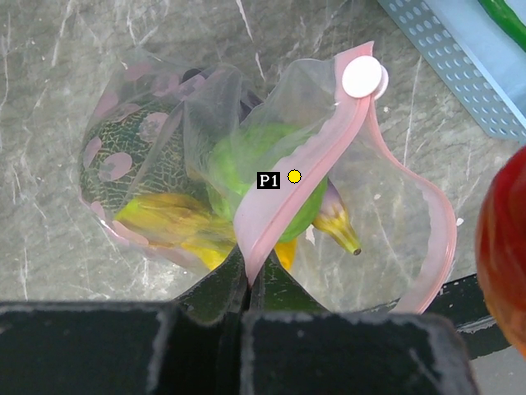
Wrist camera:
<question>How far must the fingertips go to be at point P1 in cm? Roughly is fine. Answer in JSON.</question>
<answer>{"answer_cm": 4}</answer>
